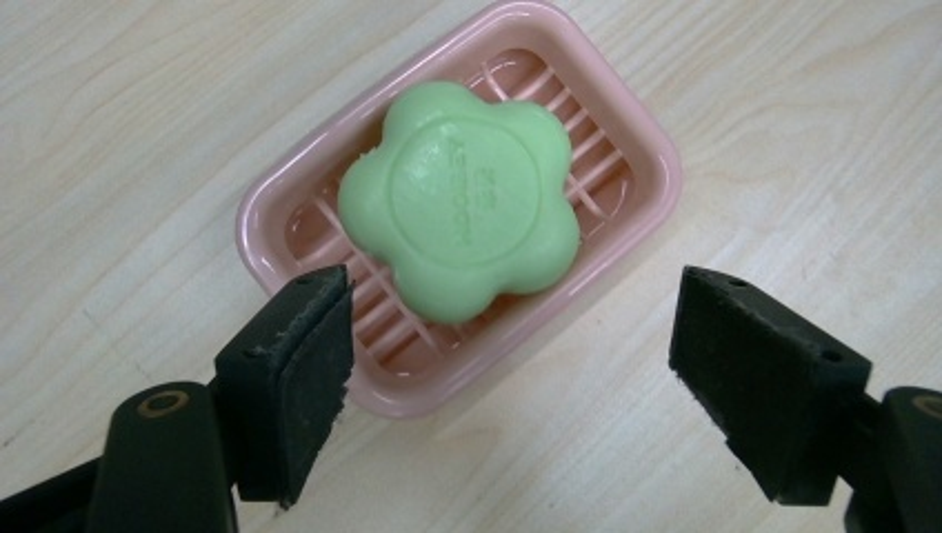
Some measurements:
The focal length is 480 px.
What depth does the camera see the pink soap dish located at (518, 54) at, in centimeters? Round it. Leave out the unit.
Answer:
16
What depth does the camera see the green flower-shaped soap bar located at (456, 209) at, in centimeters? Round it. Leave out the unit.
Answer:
12
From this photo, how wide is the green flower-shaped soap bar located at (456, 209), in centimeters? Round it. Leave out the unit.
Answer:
6
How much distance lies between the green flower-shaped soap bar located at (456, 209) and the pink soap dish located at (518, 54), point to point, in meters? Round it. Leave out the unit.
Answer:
0.07
